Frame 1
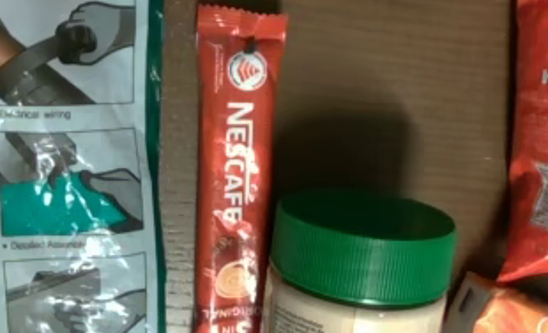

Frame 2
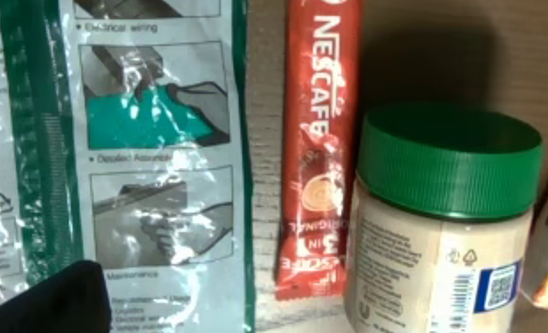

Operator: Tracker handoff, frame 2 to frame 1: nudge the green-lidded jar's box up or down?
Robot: down
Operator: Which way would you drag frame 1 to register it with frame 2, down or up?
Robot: up
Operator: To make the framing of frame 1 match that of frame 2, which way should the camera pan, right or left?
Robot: left
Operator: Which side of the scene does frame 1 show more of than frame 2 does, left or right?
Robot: right
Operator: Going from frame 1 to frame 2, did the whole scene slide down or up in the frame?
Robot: up
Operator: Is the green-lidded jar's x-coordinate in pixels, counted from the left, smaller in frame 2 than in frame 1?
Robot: no
